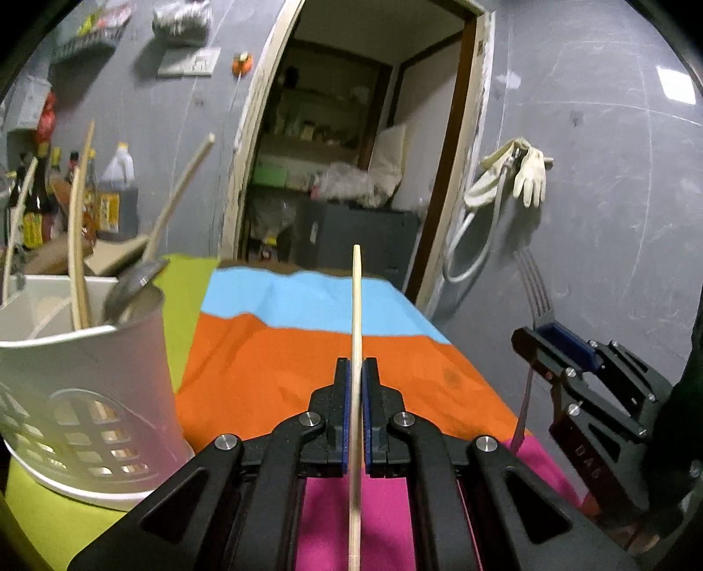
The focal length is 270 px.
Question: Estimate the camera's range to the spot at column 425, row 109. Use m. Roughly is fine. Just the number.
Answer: 1.25

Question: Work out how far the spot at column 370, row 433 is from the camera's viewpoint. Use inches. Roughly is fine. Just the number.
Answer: 3

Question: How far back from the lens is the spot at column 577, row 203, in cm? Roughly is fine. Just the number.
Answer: 53

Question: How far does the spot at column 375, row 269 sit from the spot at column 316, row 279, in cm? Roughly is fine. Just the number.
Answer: 85

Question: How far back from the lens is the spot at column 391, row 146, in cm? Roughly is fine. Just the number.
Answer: 151

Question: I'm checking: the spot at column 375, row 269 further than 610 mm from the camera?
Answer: Yes.

